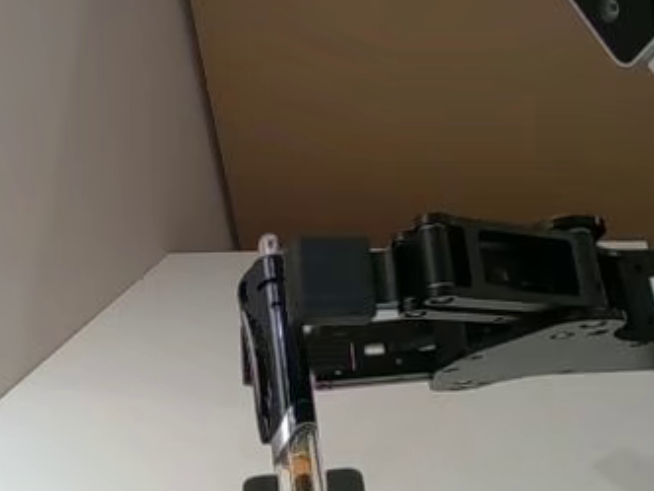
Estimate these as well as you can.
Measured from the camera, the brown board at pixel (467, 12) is 791mm away.
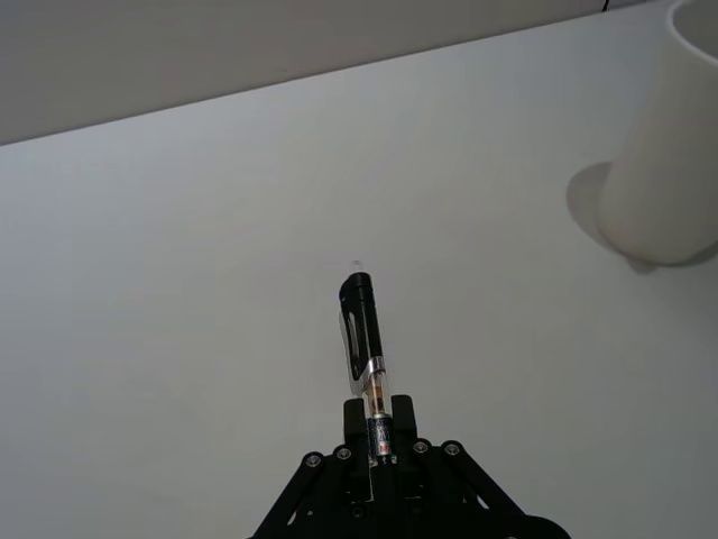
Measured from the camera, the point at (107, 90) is 310mm away.
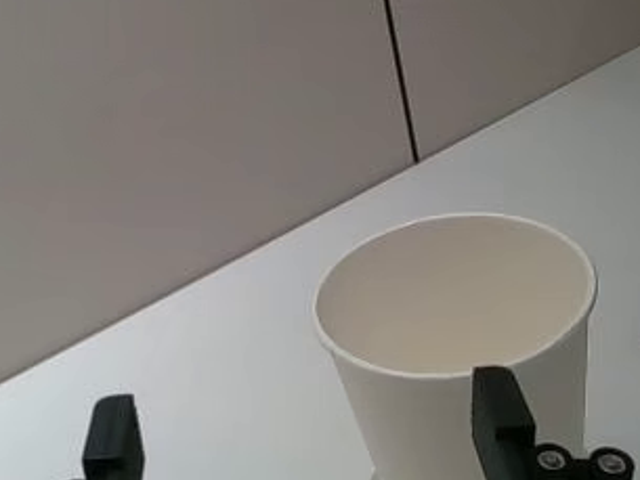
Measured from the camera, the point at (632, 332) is 407mm away.
